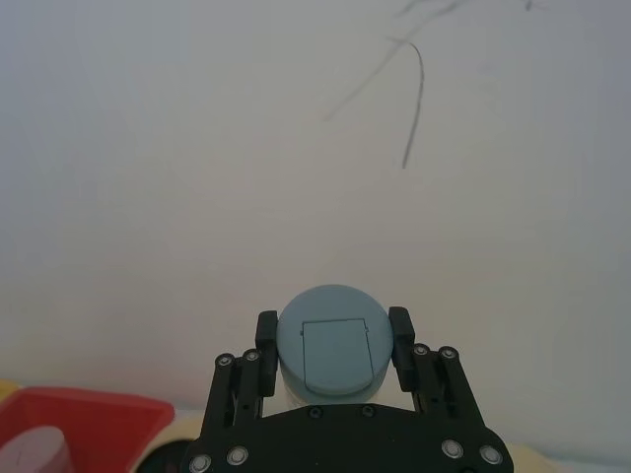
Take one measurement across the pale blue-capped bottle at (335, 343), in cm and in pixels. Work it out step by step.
True span ≈ 4.4 cm
Edges: (276, 343), (392, 343)
Span in pixels = 392 − 276 = 116 px
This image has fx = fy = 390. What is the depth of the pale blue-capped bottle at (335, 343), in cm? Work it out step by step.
Depth = focal length × true span ÷ span in pixels = 390 × 4.4 ÷ 116 = 14.8 cm
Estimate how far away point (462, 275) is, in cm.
38.9
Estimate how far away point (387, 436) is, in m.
0.102
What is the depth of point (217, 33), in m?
0.358
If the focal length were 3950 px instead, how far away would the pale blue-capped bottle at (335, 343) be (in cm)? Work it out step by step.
Depth = focal length × true span ÷ span in pixels = 3950 × 4.4 ÷ 116 = 149.8 cm
